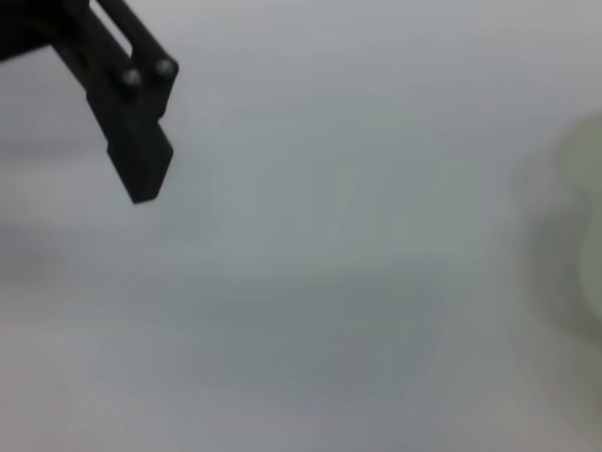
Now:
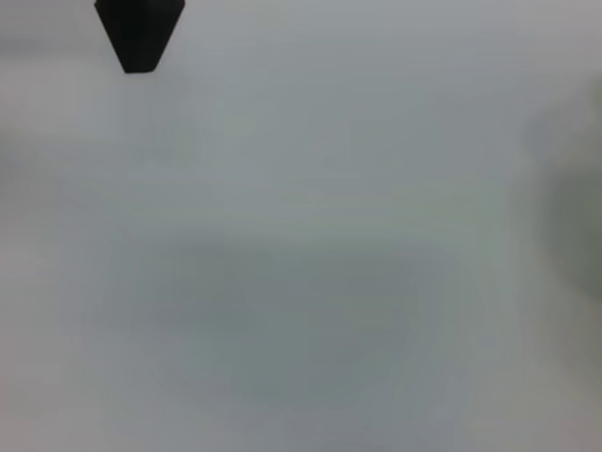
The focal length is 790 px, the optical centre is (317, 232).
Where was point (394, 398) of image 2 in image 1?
[390, 442]
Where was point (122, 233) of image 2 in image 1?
[144, 310]
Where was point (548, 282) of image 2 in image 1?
[534, 320]
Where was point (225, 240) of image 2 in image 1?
[235, 308]
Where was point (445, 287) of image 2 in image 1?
[436, 333]
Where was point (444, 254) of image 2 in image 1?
[435, 302]
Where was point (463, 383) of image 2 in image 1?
[454, 422]
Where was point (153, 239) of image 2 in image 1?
[171, 312]
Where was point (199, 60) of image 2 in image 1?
[207, 141]
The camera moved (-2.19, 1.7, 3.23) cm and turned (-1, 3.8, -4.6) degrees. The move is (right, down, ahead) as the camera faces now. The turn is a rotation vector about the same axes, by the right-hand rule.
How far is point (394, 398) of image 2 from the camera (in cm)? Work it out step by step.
Match in image 1: (390, 442)
Lens distortion: small
With the camera's turn undone = (390, 442) rotated by (1, -3.8, 4.6) degrees = (321, 430)
Parallax in x = 321 - 394 = -73 px
Pixels from centre = 321 - 317 = 4 px
Depth = (focal length * move right - pixels from centre * move ahead) / parallax = (790 * (-2.19) - 4 * 3.23) / (-73) = (-1730.1 - 12.92) / (-73) = -1743.02 / (-73) = 23.9 cm
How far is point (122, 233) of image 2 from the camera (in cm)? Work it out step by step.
Match in image 1: (144, 310)
Lens distortion: small
With the camera's turn undone = (144, 310) rotated by (1, -3.8, 4.6) degrees = (83, 281)
Parallax in y = 281 - 233 = 48 px
Pixels from centre = 281 - 232 = 49 px
Depth = (focal length * move down - pixels from centre * move ahead) / parallax = (790 * 1.7 - 49 * 3.23) / 48 = (1343 - 158.27) / 48 = 1184.73 / 48 = 24.7 cm
